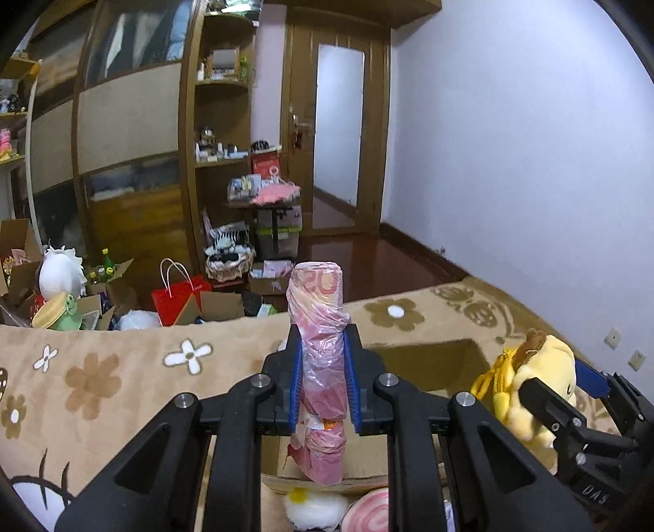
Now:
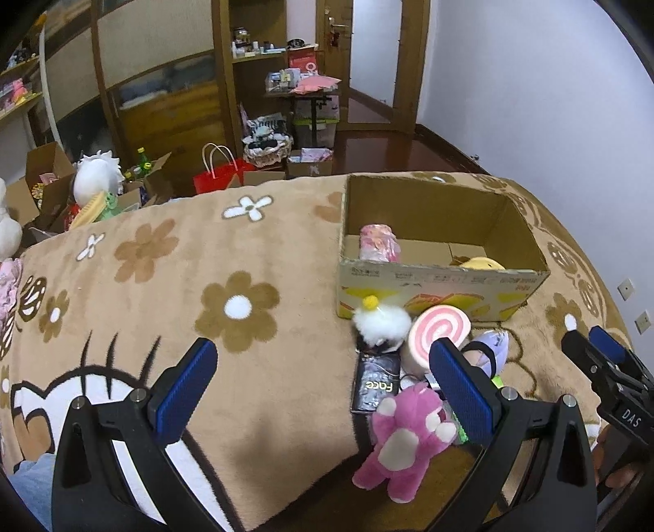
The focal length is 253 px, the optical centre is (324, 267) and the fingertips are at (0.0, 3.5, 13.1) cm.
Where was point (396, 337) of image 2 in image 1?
[328, 526]
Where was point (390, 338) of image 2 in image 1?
[322, 527]
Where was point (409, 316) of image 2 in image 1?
[346, 499]
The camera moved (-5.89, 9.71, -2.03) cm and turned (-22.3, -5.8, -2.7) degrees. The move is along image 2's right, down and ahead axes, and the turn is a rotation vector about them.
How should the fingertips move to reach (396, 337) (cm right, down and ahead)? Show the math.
In image 1: (328, 526)
Lens distortion: too large to triangulate
Depth ≈ 23.5 cm
Right of the camera ≈ 7.2 cm
Down from the camera ≈ 7.0 cm
Offset = (right, down, depth) − fingertips = (7.2, 7.0, 23.5) − (0.0, 3.5, 13.1) = (7.2, 3.5, 10.4) cm
If I closed now, would that point be between the fingertips? no
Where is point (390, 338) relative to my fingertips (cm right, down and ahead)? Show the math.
In image 1: (322, 527)
Lens distortion: too large to triangulate
Depth ≈ 23.7 cm
Right of the camera ≈ 6.6 cm
Down from the camera ≈ 7.1 cm
Offset = (right, down, depth) − fingertips = (6.6, 7.1, 23.7) − (0.0, 3.5, 13.1) = (6.6, 3.6, 10.6) cm
If I closed now, would that point be between the fingertips? no
